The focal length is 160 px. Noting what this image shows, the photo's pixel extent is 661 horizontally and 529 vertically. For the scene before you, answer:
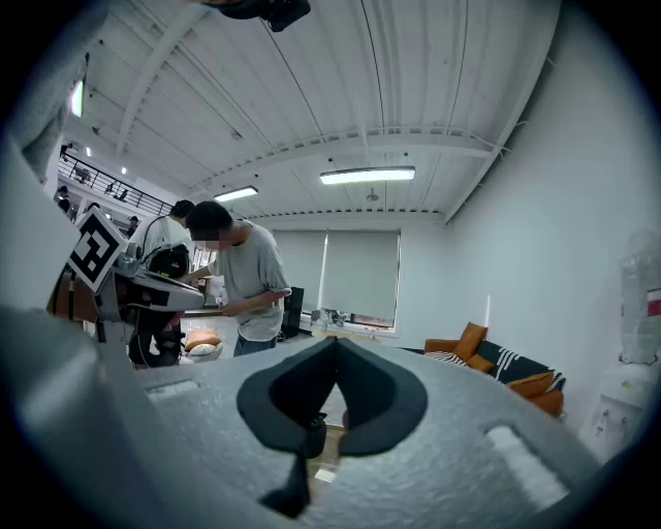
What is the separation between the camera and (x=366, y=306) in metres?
3.416

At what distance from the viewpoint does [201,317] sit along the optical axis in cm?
295.3

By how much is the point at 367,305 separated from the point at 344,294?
58.0 centimetres

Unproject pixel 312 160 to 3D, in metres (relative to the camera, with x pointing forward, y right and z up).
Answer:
(2.127, -0.323, 1.521)

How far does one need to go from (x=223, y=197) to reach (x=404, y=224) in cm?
403.4

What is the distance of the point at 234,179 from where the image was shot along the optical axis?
2.399 m

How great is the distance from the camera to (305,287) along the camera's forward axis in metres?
3.945

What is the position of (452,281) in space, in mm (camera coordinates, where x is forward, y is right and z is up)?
(2714, 2423, -426)

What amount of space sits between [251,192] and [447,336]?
4626 mm

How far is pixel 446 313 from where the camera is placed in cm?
272.0

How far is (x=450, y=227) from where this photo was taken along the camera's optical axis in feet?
9.684

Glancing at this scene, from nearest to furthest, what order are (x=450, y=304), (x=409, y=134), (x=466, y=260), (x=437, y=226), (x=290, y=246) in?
1. (x=409, y=134)
2. (x=466, y=260)
3. (x=450, y=304)
4. (x=437, y=226)
5. (x=290, y=246)

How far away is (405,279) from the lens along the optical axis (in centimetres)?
319.6

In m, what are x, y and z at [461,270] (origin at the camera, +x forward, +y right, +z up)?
(2.420, 2.358, -0.177)

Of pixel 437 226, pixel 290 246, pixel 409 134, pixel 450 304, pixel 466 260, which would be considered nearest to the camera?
pixel 409 134

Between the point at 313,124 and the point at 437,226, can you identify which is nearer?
the point at 313,124

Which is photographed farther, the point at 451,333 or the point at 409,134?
the point at 451,333

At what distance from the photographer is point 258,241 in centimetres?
77.5

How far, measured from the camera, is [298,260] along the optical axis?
4160 millimetres

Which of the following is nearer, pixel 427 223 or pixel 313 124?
pixel 313 124

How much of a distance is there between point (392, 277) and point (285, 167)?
9.985ft

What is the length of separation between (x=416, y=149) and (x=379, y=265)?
248.3 centimetres

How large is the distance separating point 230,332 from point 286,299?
1363 mm
